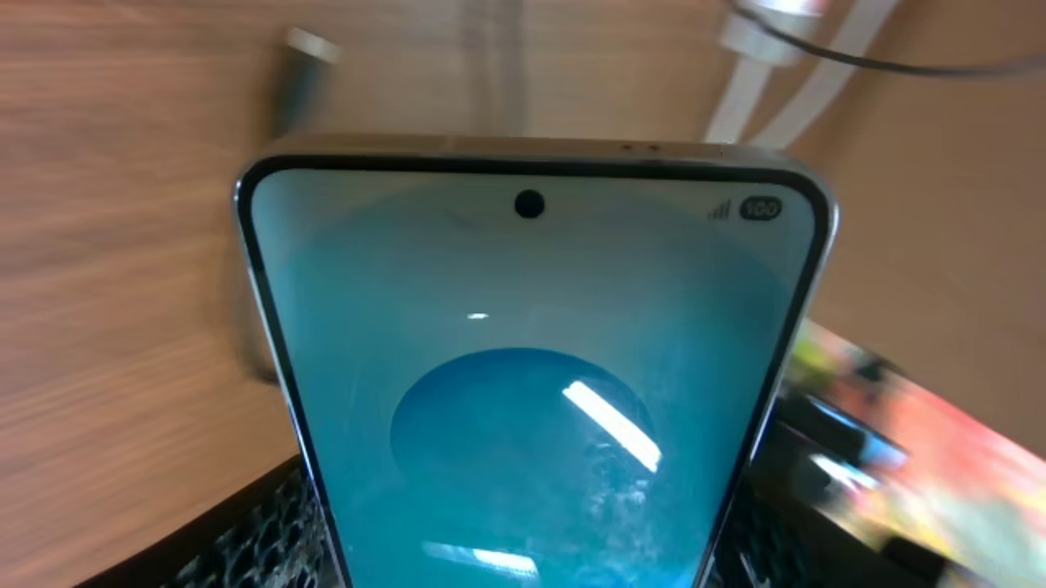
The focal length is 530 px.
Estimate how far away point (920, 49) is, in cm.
59.5
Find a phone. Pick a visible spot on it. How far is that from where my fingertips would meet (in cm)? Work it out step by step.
Where the fingertips would meet: at (518, 483), depth ≈ 9.5 cm
Phone: at (531, 293), depth ≈ 6.4 cm
Forward = object depth - fingertip depth = 6.4 - 9.5 = -3.1 cm
Right of the fingertips ≈ 0.2 cm
Down from the fingertips ≈ -3.4 cm
Straight-line distance = √(forward² + right² + down²) = √((-3.1)² + 0.2² + (-3.4)²) = 4.6 cm
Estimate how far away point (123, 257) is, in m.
0.176
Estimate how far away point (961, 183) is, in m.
0.604
